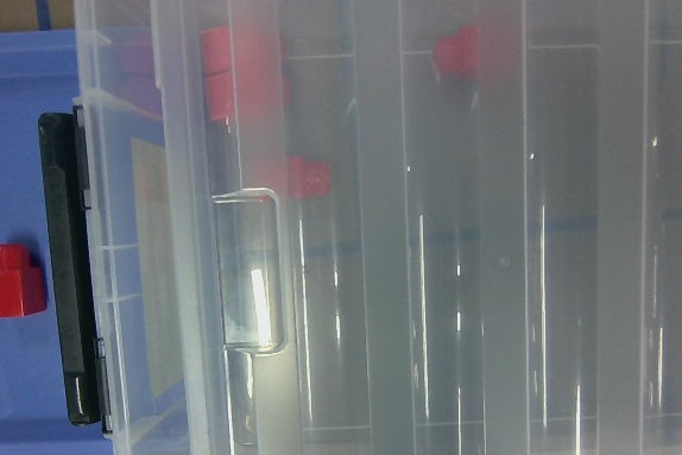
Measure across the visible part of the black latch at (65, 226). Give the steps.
True size ≈ 17.6 cm
Opposite edges: (55, 113), (85, 424)
Apparent size = √((85 - 55)² + (424 - 113)²) = 312 px
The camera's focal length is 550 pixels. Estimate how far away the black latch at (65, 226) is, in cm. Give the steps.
Distance from the camera = focal length · true size / apparent size = 550 · 17.6 / 312 = 31.0 cm
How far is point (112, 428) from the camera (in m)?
0.302
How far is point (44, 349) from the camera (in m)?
0.464
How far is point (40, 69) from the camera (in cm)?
42.9
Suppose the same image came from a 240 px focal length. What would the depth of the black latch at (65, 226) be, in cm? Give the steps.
Distance from the camera = focal length · true size / apparent size = 240 · 17.6 / 312 = 13.5 cm
